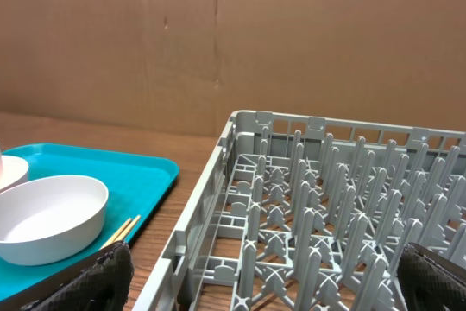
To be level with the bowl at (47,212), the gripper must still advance 8.3 in.
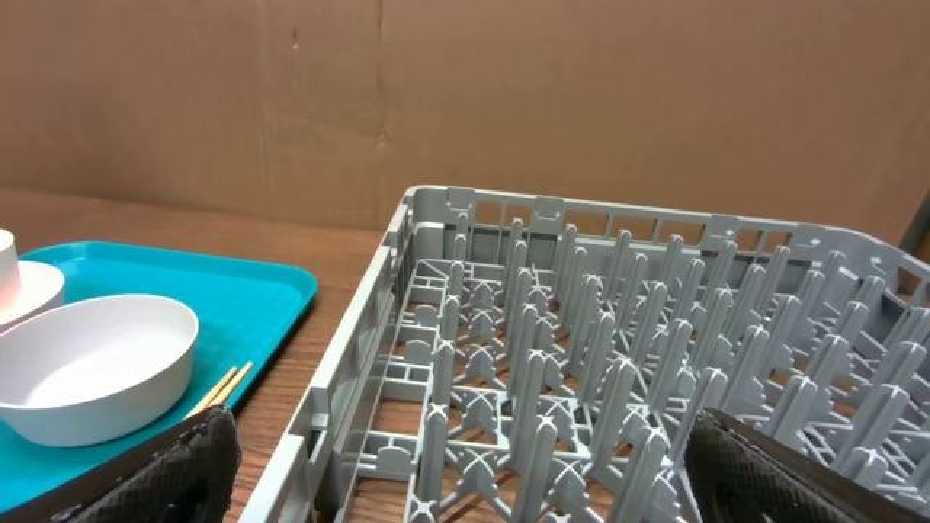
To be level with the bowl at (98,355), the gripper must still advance 8.3 in.
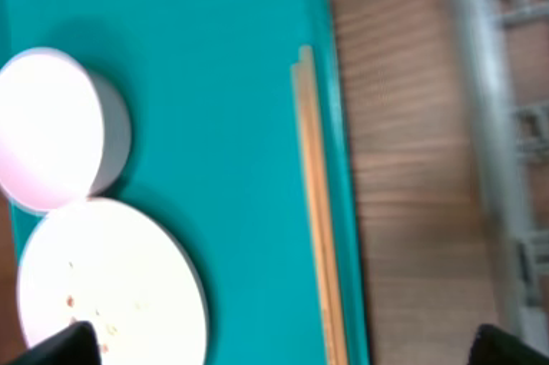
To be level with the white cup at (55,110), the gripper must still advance 11.3 in.
